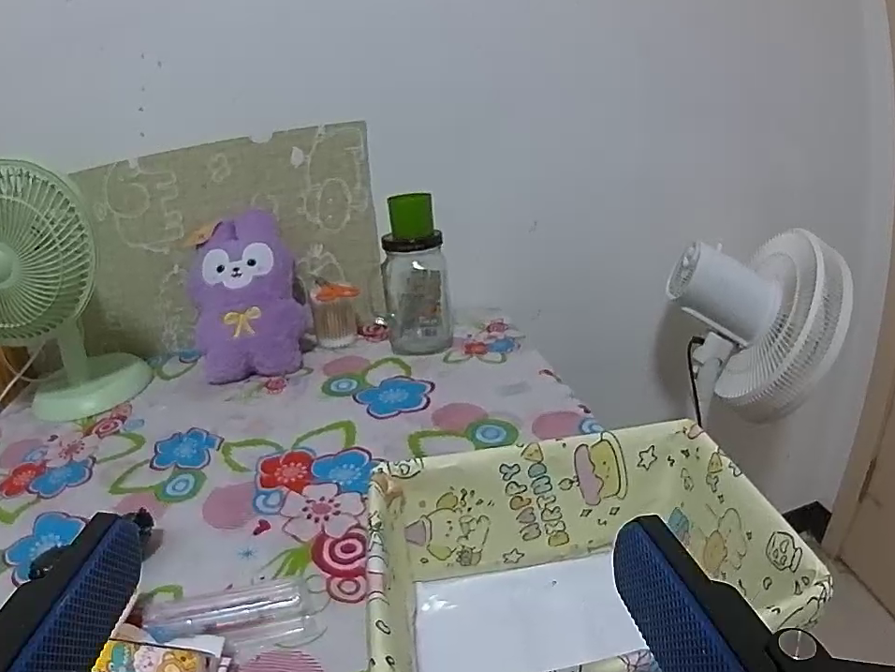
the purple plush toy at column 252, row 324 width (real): 5 in.
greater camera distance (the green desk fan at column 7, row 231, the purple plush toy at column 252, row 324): The purple plush toy.
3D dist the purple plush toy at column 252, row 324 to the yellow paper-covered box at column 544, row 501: 18 in.
